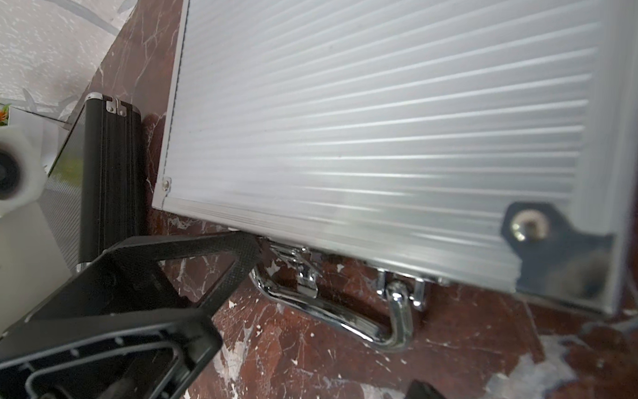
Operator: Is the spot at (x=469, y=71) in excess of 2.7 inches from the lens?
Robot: Yes
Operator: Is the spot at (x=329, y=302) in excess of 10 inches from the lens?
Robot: No
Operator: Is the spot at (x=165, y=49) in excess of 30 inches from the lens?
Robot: No
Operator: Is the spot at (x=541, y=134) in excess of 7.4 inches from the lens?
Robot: No
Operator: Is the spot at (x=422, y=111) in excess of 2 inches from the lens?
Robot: Yes
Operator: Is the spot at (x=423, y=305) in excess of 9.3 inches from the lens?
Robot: No
